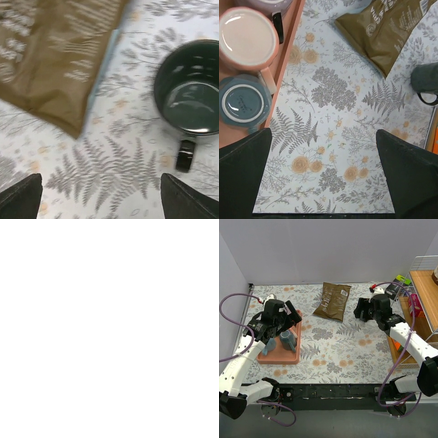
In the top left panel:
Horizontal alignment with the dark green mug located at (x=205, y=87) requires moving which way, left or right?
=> That's right.
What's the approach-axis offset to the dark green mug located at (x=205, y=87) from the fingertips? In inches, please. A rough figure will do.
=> 6in more.
